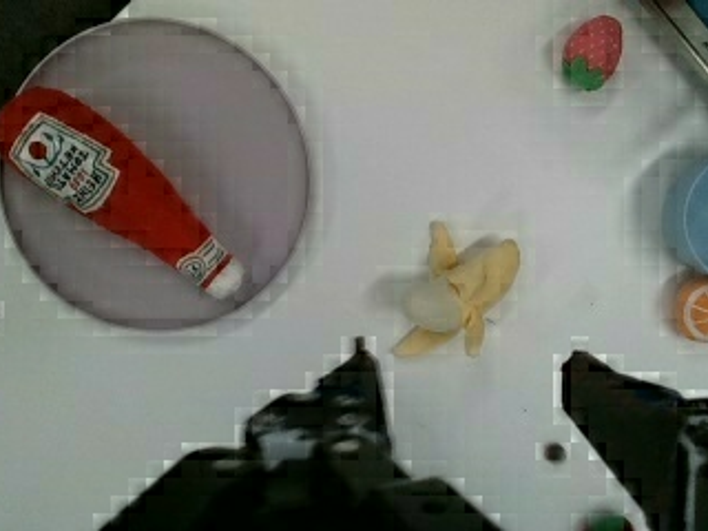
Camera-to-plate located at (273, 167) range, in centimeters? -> Somewhere near 55.9 cm.
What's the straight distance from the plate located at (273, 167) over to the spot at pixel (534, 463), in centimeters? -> Just about 32.6 cm.
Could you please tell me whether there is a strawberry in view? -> Yes, there is a strawberry in view.
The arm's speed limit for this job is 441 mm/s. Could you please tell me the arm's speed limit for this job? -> The arm's speed limit for this job is 441 mm/s.
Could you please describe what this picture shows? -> A black gripper is over a white surface holding a toy peeled banana, a toy strawberry, a round plate with a red ketchup bottle on it, and a blue object and an orange item at the right edge.
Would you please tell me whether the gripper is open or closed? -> The gripper is open.
